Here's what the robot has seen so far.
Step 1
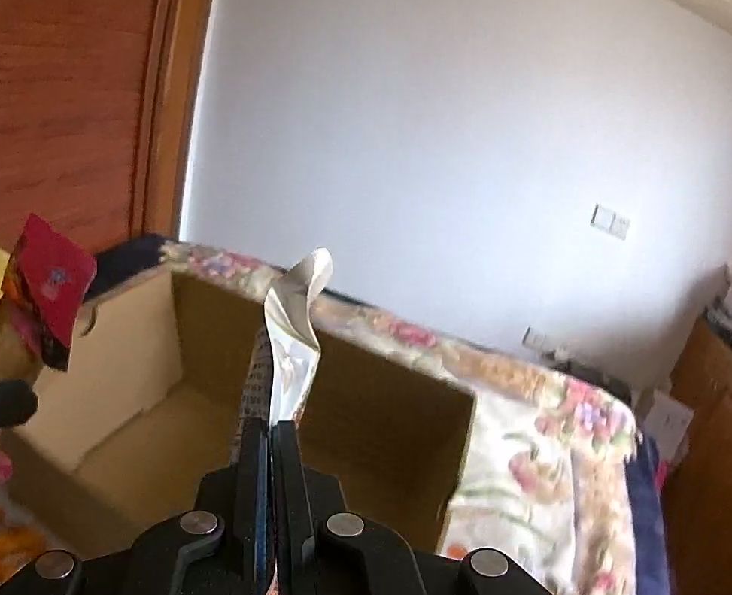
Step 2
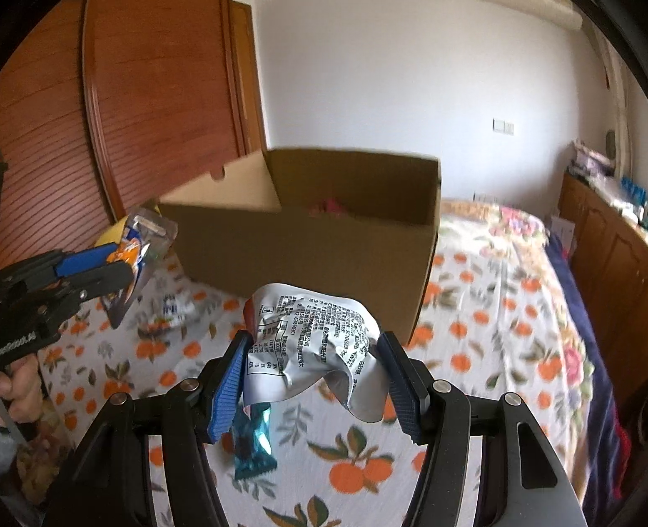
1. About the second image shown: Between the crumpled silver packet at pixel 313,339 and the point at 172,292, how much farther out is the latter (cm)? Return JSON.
{"result_cm": 21.4}
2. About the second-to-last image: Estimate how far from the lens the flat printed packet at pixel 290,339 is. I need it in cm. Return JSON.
{"result_cm": 13.7}
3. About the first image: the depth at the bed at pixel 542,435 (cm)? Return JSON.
{"result_cm": 102.4}
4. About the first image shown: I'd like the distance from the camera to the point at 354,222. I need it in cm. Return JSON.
{"result_cm": 205.9}
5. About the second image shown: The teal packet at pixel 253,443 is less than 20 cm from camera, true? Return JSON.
{"result": true}
